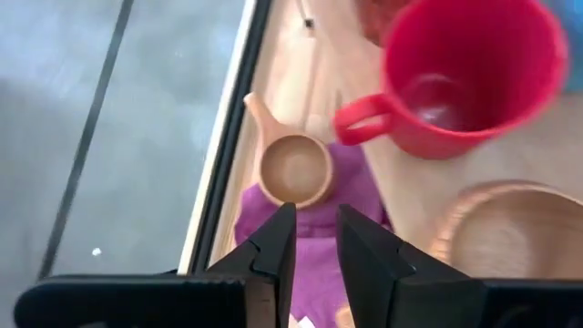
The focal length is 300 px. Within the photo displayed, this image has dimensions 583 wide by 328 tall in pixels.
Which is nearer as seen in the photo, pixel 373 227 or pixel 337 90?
pixel 373 227

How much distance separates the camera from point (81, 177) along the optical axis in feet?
5.222

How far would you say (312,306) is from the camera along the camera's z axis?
354mm

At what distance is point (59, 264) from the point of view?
151.9 cm

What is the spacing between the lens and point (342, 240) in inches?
3.56

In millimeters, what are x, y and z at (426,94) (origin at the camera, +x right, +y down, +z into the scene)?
(105, -57, 231)

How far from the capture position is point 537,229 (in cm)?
19.1

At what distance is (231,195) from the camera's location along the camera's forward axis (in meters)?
0.427

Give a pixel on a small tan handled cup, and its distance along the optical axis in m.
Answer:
[293, 169], 0.387 m

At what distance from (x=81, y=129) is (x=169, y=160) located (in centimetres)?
64.2

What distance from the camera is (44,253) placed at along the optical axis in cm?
155.9

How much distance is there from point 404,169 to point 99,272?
5.513 ft

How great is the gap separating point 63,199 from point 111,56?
2.791 feet

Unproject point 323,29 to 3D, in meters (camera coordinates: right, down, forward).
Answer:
(0.028, -0.127, 0.272)

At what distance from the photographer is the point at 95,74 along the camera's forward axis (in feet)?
5.605

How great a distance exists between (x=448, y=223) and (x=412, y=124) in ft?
0.195

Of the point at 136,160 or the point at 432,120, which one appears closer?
the point at 432,120

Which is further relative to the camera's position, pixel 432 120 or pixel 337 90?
pixel 337 90
